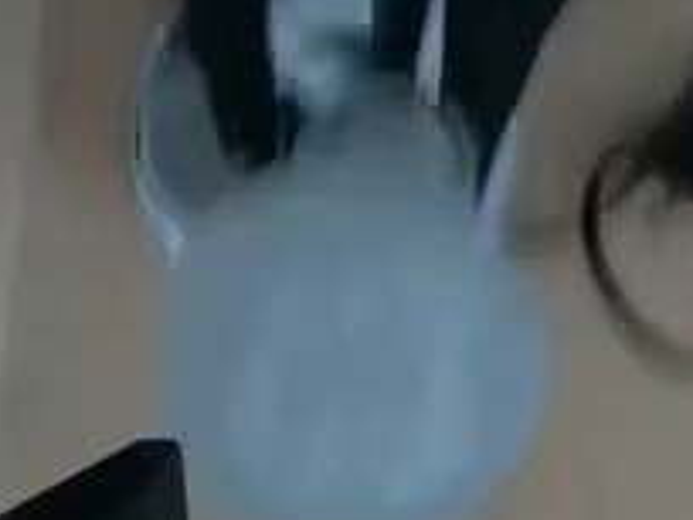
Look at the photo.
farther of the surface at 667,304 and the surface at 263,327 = the surface at 667,304
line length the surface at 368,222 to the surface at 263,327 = 22 millimetres
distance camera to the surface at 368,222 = 160 millimetres
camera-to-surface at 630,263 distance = 319 millimetres
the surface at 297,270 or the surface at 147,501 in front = the surface at 147,501
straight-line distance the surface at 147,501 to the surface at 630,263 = 245 millimetres
